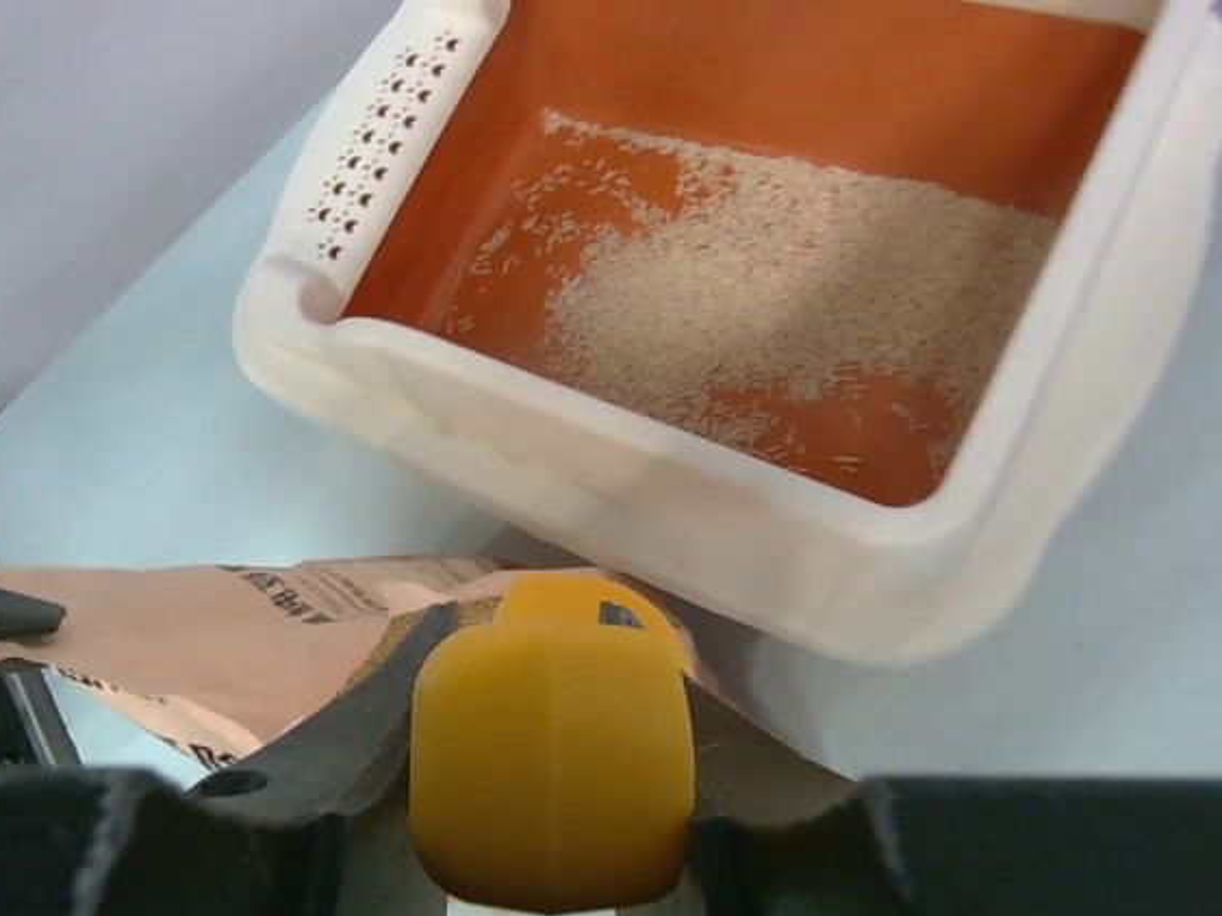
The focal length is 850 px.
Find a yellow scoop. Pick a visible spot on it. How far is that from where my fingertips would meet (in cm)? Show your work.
Where the fingertips would meet: pixel (530, 622), depth ≈ 14.9 cm
Yellow scoop: pixel (554, 769), depth ≈ 7.3 cm
Forward = object depth - fingertip depth = 7.3 - 14.9 = -7.6 cm
Right of the fingertips ≈ 0.3 cm
Down from the fingertips ≈ 0.4 cm
Distance = √(forward² + right² + down²) = √((-7.6)² + 0.3² + 0.4²) = 7.6 cm
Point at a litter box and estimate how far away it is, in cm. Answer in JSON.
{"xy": [713, 283], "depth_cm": 45.9}
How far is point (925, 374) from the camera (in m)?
0.410
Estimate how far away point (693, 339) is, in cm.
45.4
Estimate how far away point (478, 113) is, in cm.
48.2
